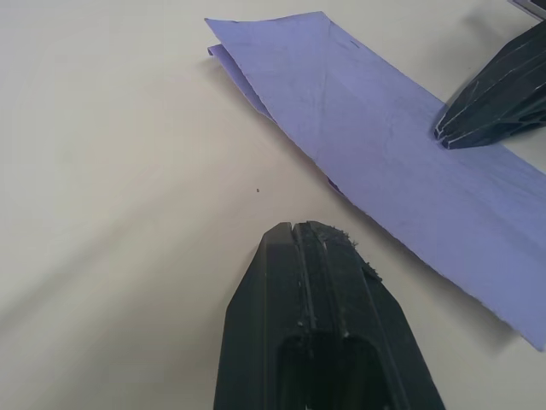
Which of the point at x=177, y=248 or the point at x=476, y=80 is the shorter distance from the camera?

the point at x=177, y=248

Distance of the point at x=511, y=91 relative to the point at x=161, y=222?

126 mm

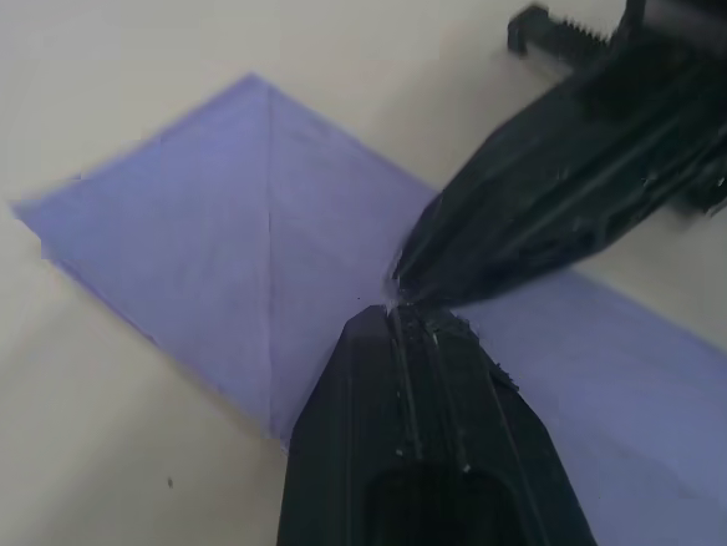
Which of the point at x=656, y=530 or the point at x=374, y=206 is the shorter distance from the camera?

the point at x=656, y=530

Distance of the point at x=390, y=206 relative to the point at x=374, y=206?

4 mm

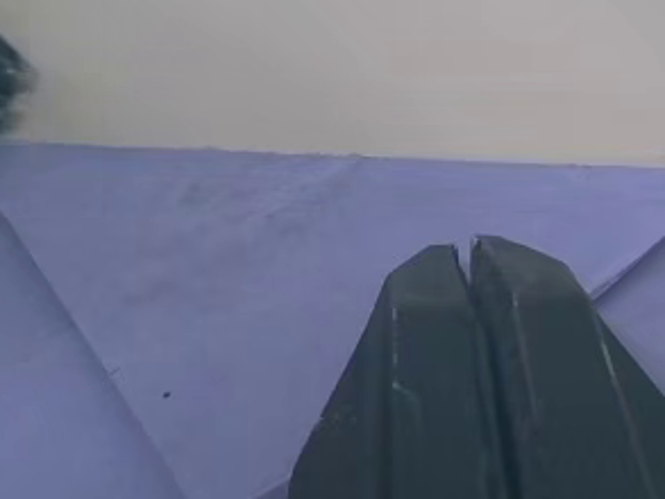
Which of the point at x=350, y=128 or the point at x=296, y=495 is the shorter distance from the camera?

the point at x=296, y=495

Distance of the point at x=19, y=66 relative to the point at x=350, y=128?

51 mm

